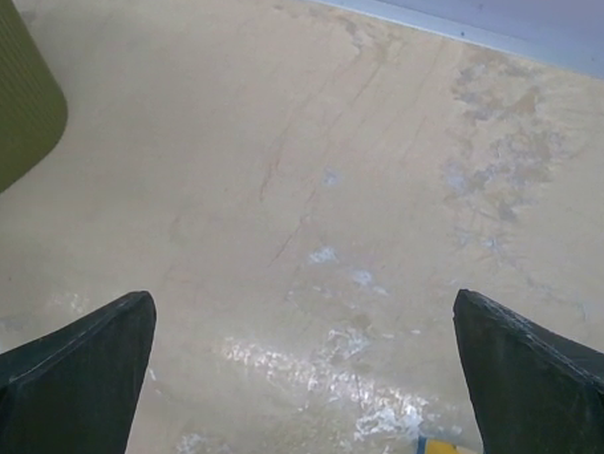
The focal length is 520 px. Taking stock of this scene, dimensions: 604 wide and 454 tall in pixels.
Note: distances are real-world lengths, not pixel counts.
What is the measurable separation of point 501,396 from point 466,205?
1.156ft

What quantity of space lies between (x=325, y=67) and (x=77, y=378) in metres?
0.434

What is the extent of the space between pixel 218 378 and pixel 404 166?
0.774 ft

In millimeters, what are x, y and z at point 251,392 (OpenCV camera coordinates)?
(-38, 125, 391)

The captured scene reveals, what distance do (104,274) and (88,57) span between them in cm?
20.9

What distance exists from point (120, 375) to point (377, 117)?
0.392 m

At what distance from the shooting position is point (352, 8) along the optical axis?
516 mm

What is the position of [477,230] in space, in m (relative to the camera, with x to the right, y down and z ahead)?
(0.148, 0.003, 0.440)

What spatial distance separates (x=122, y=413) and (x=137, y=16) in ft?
1.530

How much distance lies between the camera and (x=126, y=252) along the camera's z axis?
425 millimetres

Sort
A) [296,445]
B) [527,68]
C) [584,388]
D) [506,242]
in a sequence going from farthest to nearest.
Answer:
[527,68]
[506,242]
[296,445]
[584,388]

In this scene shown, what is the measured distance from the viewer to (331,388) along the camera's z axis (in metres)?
0.393

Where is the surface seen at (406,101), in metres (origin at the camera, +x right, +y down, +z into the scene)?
(0.096, -0.115, 0.481)

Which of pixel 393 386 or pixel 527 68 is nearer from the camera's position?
pixel 393 386

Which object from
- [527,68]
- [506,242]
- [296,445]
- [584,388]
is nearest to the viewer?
[584,388]

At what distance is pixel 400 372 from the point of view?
399mm

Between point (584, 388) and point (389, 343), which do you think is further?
point (389, 343)

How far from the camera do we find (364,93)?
1.581 feet

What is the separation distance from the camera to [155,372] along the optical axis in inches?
15.49

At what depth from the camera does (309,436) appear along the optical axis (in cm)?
38.1

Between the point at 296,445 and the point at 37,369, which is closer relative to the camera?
the point at 37,369

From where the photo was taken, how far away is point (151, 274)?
41.9 cm

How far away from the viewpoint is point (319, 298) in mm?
416
